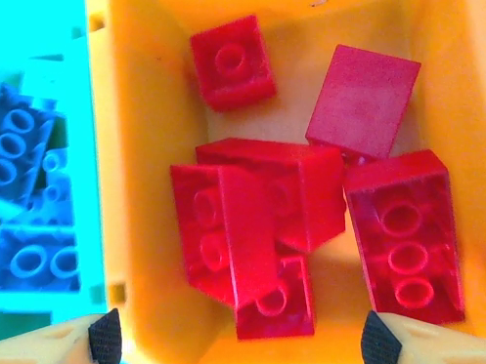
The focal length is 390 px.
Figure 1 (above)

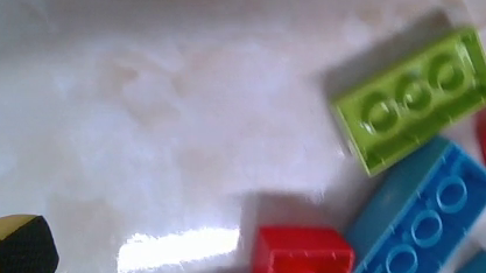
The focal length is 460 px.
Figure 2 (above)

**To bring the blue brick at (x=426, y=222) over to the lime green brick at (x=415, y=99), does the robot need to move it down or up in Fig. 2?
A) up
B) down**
A

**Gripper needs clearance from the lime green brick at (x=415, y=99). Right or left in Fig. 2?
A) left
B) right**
A

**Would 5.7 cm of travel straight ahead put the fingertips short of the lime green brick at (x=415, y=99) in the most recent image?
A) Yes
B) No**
A

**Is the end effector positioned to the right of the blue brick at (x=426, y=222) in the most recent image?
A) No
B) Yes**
A

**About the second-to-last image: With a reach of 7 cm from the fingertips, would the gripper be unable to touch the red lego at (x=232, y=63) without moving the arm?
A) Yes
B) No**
A

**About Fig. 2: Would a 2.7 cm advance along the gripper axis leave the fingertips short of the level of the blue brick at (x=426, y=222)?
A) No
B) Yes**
B

